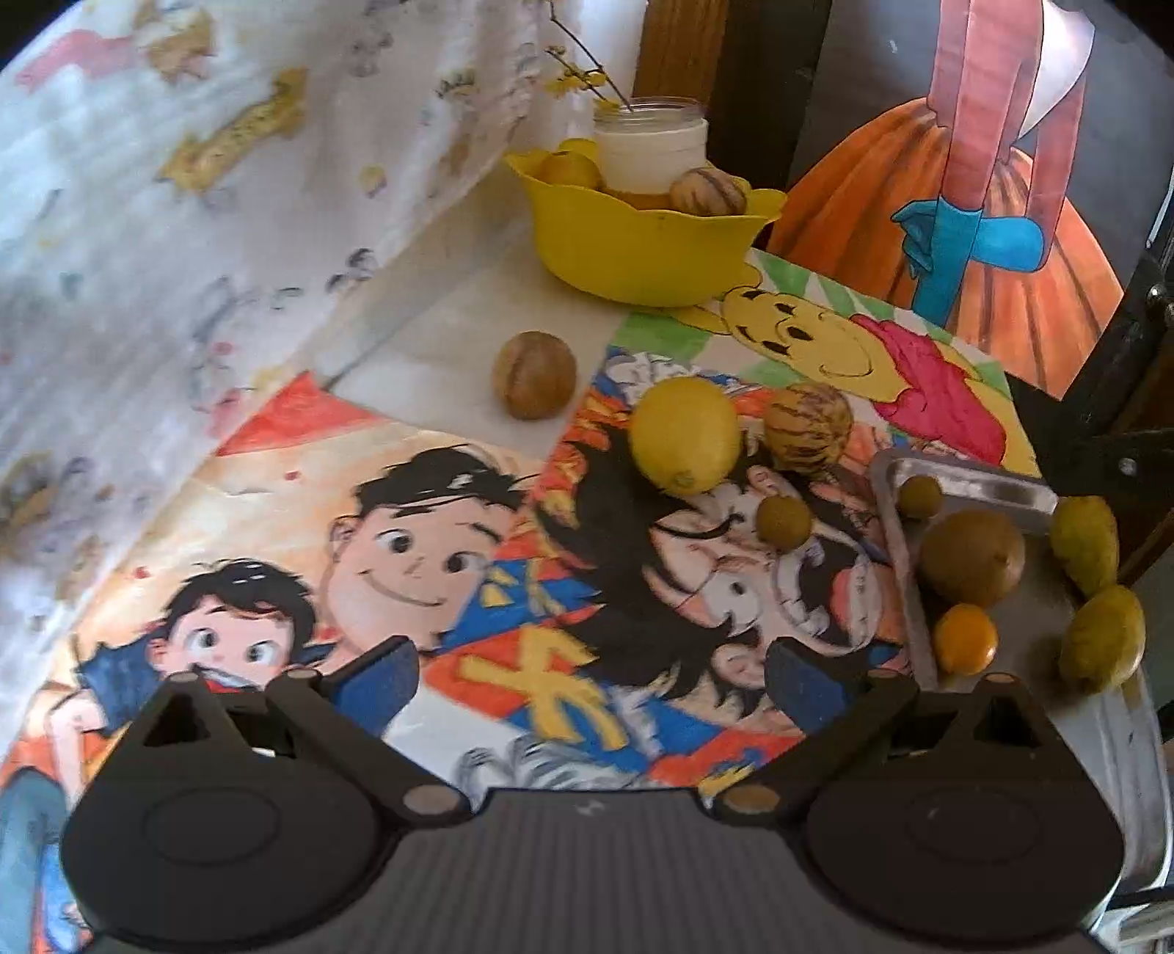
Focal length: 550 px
**Question:** How much is the width of the yellow lemon at pixel column 682, row 432, in centimeters?
**Answer:** 5.3 cm

**Question:** Of the two, the patterned white cloth and the metal tray, which is closest to the camera?
**Answer:** the patterned white cloth

**Question:** Width of the small brown fruit at pixel column 536, row 362 please. Measure in centimeters.
**Answer:** 4.6 cm

**Question:** Say the depth of the yellow lemon at pixel column 682, row 432. Measure in centimeters.
**Answer:** 24.4 cm

